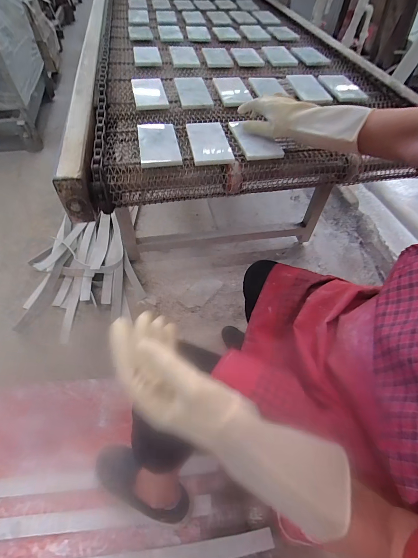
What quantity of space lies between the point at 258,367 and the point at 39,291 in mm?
1060

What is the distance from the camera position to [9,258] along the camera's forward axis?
1.220 meters

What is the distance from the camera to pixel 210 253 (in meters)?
1.331

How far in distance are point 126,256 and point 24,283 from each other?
1.433 ft

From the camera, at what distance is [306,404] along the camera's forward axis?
35.5cm

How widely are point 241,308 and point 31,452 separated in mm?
830

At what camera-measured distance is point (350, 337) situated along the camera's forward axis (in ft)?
1.227

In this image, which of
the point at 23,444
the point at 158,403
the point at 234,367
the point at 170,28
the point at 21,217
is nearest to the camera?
the point at 158,403

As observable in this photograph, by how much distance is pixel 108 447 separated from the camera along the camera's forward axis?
67.1 centimetres

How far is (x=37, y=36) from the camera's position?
187.2 cm

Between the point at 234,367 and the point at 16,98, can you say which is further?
the point at 16,98

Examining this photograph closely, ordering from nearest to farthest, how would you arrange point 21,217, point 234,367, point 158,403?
point 158,403, point 234,367, point 21,217

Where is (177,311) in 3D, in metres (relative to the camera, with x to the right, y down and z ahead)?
(-0.124, 0.129, 1.096)

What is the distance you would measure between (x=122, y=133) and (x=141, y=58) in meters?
0.392

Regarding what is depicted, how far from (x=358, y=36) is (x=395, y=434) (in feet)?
7.814

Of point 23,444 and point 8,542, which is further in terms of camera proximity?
point 23,444

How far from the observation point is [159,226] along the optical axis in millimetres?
1391

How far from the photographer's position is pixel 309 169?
0.574 m

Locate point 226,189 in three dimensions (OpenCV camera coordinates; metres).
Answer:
(0.036, -0.181, 0.554)

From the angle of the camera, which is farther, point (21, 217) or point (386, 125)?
point (21, 217)

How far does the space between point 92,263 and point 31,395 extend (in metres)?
0.534

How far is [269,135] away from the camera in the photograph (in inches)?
21.88

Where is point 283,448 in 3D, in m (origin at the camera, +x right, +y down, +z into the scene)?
(0.072, 0.163, 0.264)
